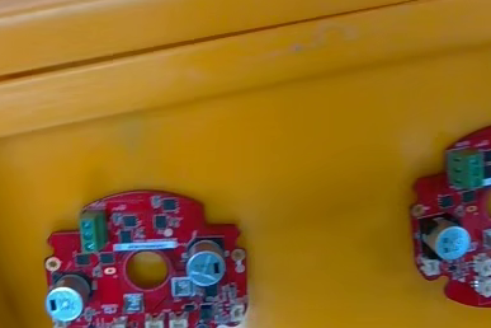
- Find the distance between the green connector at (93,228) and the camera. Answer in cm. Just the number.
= 21.0
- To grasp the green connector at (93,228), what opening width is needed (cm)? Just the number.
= 1.2
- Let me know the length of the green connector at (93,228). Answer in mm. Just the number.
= 17
